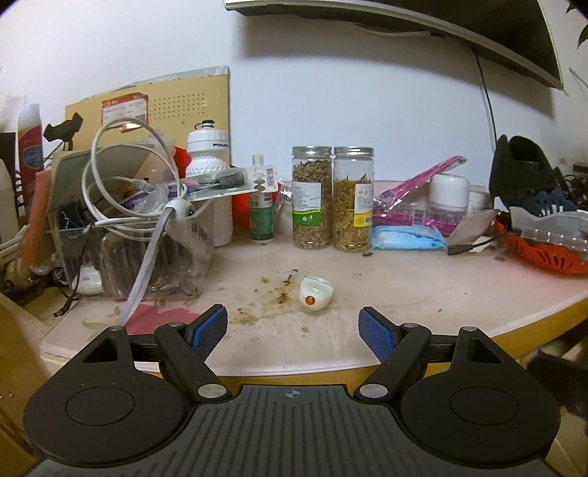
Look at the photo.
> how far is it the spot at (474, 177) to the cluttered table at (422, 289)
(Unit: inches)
19.0 in
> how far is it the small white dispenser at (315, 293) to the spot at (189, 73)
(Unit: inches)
19.5 in
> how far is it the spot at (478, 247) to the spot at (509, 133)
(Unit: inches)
18.5 in
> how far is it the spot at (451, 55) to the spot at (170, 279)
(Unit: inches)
29.3 in
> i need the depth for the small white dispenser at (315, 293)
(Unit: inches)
8.8 in
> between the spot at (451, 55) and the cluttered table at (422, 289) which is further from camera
The spot at (451, 55)
